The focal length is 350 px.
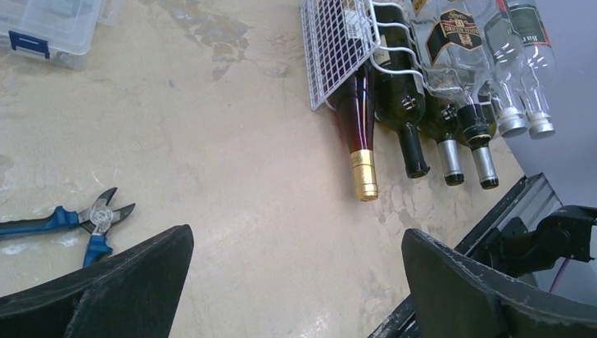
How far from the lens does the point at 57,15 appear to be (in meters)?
0.340

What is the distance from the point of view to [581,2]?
629mm

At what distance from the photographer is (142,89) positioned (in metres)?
0.395

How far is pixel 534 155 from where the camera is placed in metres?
0.772

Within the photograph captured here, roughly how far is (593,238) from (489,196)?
0.650ft

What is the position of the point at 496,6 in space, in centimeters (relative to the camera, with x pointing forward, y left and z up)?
(49.4, -28.4, 23.3)

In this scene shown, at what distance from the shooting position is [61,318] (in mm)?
73

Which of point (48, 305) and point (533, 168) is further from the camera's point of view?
point (533, 168)

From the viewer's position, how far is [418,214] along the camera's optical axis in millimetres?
533

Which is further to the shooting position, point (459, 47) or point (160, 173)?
point (459, 47)

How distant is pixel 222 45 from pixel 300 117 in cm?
14.0

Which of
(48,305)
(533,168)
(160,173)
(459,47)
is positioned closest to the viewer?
(48,305)

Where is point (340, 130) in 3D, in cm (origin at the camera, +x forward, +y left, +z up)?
(52.0, -6.2, 5.6)

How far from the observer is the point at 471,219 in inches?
23.33

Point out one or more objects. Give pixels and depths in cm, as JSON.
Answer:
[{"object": "loaded wine rack", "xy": [336, 47], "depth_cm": 46.8}]

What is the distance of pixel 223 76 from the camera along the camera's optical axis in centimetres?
45.5

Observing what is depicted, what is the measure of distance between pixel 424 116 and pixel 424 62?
0.122 metres

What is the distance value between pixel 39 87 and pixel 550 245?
0.660m
